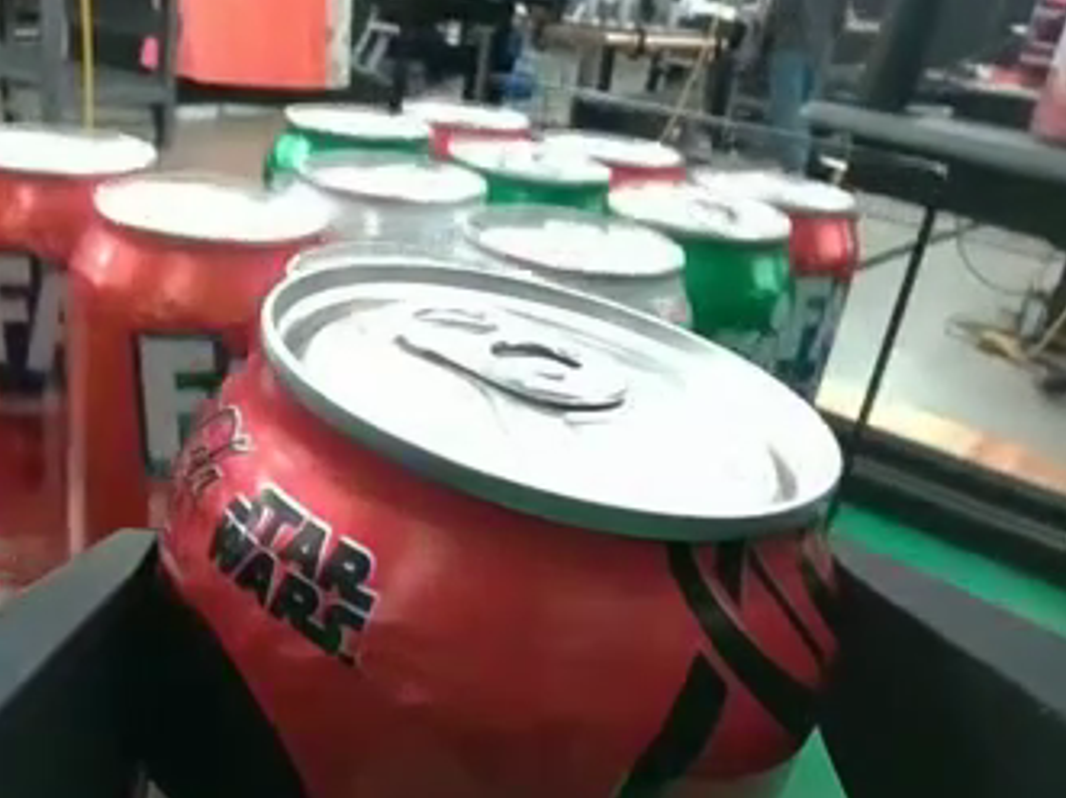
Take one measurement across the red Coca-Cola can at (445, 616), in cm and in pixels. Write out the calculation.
True size ~ 5.6 cm
Edge pixels: (172, 604), (831, 633)
Size in pixels = sqrt((831 - 172)**2 + (633 - 604)**2) = 660 px
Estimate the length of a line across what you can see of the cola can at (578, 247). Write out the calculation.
True size ~ 5.7 cm
Edge pixels: (473, 212), (681, 282)
Size in pixels = sqrt((681 - 473)**2 + (282 - 212)**2) = 219 px
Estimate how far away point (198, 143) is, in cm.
475.2
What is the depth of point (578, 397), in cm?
9.4
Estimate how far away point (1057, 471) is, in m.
0.568
